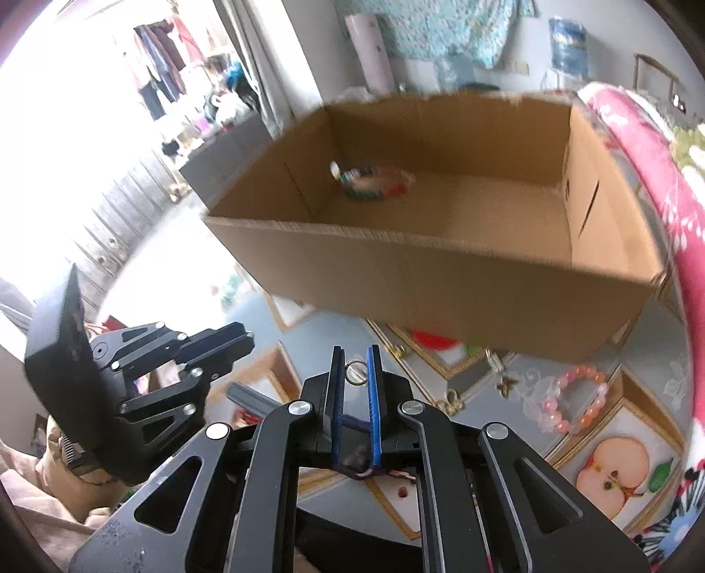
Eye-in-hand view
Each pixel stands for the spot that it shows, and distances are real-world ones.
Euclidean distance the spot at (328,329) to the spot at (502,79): 2027 millimetres
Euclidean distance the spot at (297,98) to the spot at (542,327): 1940 millimetres
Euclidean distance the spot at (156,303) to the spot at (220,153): 872 millimetres
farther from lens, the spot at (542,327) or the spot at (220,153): The spot at (220,153)
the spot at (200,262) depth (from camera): 1187 millimetres
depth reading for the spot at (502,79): 1226 millimetres
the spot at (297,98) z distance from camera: 1458 millimetres
